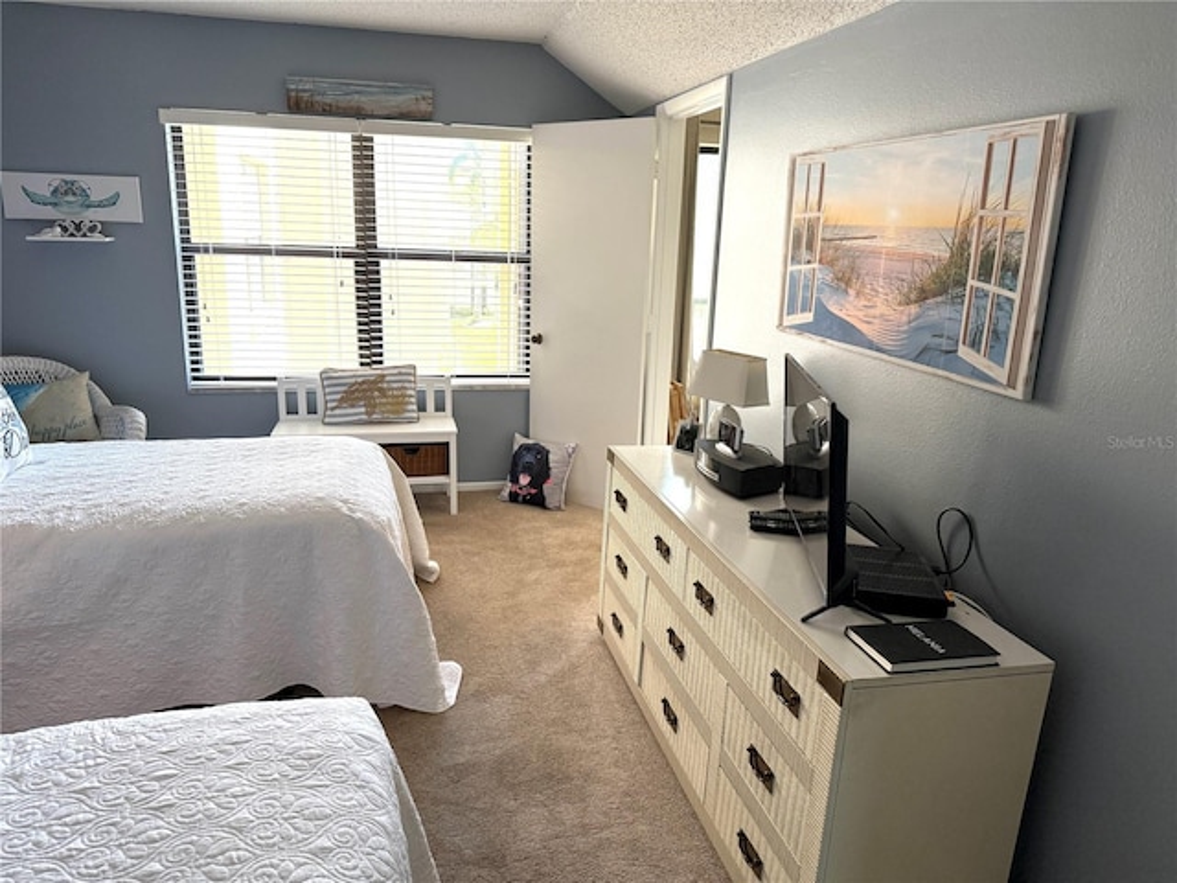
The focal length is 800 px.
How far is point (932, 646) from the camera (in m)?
1.53
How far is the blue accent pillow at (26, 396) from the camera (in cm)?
365.8
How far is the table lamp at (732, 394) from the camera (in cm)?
257.8
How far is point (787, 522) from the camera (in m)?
2.12
